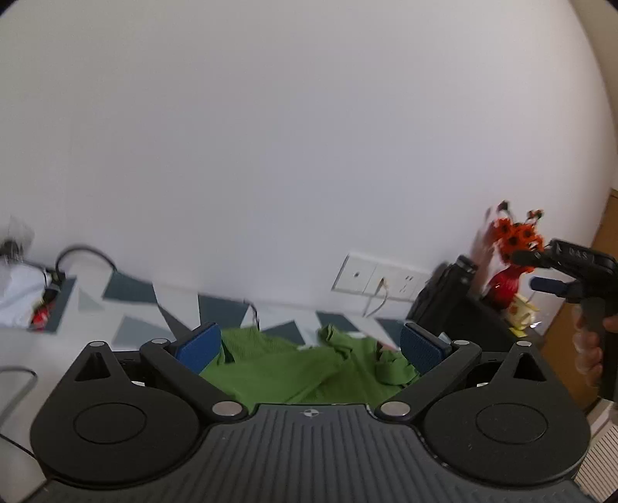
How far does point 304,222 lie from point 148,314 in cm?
33.7

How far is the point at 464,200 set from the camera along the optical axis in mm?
691

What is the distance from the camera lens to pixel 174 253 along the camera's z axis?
0.50 metres

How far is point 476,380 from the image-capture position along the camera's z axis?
0.260 feet

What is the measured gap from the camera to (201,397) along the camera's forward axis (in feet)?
0.21

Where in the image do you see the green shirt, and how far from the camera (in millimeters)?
(294, 372), 445 millimeters

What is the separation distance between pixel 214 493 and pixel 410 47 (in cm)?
67.3

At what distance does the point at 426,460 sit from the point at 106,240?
1.856 feet

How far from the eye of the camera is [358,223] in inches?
23.94

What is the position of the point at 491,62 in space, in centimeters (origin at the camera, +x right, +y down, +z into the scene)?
(48.9, -51.8, 52.4)

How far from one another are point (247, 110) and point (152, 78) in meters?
0.18

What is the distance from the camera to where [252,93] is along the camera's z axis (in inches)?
16.57

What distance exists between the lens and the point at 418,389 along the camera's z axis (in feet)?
0.22

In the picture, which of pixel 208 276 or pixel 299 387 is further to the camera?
pixel 208 276

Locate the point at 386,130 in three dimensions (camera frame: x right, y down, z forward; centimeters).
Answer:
(15.6, -25.6, 53.1)

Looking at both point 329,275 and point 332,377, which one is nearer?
point 332,377

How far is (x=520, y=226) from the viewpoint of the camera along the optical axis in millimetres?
662

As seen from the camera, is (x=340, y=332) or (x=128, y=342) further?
(x=340, y=332)
